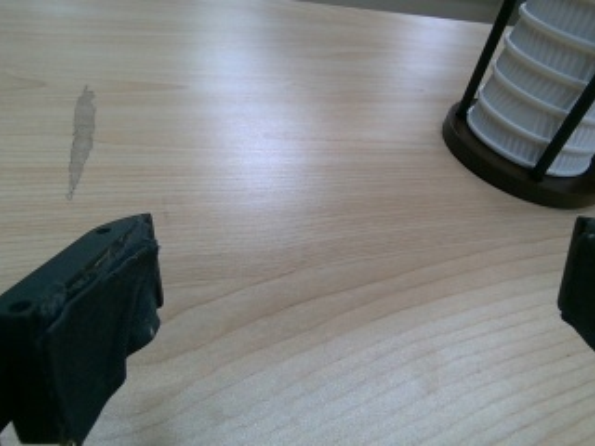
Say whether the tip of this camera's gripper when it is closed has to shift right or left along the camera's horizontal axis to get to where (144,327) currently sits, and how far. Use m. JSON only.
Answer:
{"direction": "left", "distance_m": 0.047}

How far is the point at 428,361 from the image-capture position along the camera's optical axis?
0.450ft

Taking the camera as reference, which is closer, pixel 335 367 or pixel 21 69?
pixel 335 367

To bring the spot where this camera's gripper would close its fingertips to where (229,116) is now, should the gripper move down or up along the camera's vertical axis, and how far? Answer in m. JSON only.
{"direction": "up", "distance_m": 0.062}

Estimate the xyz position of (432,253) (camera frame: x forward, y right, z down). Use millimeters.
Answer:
(176, 60, 14)

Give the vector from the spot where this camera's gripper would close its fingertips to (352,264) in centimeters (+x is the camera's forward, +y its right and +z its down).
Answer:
(5.3, 0.7, 1.5)

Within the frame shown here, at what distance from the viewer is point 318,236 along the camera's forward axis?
0.565 feet

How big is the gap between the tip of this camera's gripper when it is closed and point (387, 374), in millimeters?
54

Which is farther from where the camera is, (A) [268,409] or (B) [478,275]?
(B) [478,275]

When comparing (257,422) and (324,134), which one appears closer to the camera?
(257,422)

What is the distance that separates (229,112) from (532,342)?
188 millimetres

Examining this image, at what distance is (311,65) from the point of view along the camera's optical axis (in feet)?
0.992

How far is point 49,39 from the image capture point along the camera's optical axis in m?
0.258

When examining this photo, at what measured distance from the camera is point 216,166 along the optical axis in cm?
19.6

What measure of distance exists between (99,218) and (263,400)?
0.095 m

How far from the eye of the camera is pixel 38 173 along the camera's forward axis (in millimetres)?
172

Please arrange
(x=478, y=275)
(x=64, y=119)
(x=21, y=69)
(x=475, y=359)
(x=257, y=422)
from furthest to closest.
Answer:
(x=21, y=69), (x=64, y=119), (x=478, y=275), (x=475, y=359), (x=257, y=422)

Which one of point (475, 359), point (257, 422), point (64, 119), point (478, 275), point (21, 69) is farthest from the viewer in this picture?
point (21, 69)

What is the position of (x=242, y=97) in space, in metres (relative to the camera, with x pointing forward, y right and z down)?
(0.249, -0.033, -0.077)

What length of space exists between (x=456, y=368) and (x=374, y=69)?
25.2cm

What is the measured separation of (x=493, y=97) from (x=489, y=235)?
3.48 inches

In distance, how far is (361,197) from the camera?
0.645ft

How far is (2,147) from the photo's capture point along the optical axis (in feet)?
0.589

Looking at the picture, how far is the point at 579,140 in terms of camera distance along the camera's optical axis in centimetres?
20.8

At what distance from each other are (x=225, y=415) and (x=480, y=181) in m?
0.186

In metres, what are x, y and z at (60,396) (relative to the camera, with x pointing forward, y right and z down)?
(0.059, -0.034, 0.025)
